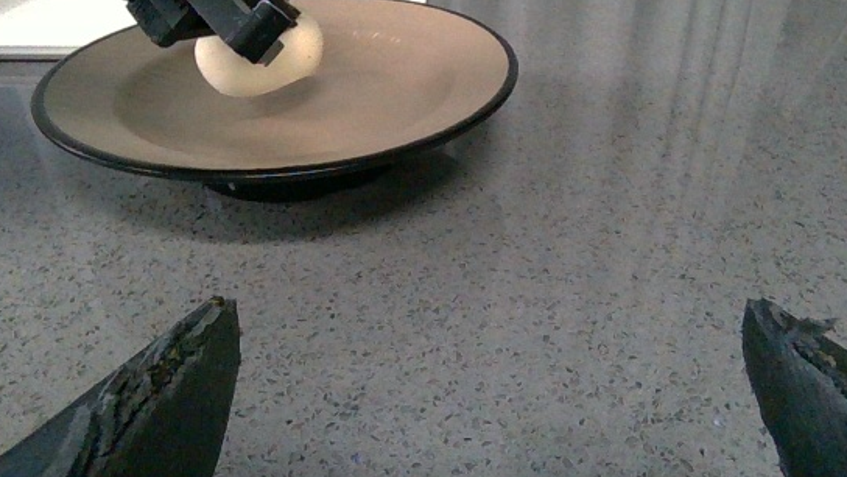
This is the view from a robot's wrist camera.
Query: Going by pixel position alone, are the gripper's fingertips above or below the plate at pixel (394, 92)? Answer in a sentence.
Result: The gripper's fingertips appear below the plate at pixel (394, 92) in the camera image.
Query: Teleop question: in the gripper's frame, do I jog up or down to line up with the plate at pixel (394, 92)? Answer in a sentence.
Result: In gripper coordinates, pointing straight at the plate at pixel (394, 92) requires the gripper to move down.
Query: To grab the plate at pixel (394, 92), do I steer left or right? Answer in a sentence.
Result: In this image, the plate at pixel (394, 92) sits on the gripper's left.
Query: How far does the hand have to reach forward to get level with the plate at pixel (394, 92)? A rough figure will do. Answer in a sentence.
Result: Along the gripper's pointing direction, the plate at pixel (394, 92) lies ahead of the fingertips by 0.24 metres.
